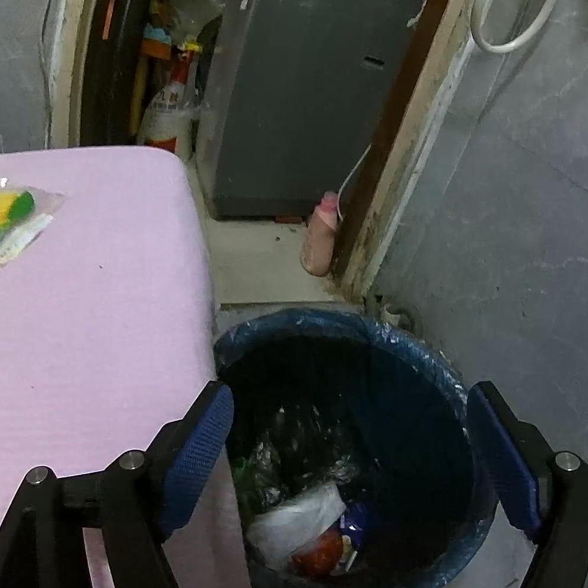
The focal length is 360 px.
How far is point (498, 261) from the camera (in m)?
0.684
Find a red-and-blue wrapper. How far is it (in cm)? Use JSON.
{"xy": [338, 542], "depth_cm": 36.3}
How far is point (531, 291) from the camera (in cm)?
61.2
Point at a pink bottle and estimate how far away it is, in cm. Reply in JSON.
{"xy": [319, 236], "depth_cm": 96.9}
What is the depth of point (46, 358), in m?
0.108
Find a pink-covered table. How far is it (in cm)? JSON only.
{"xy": [50, 341], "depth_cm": 11.5}
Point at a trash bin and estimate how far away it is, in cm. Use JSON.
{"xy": [439, 365], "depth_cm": 34.1}
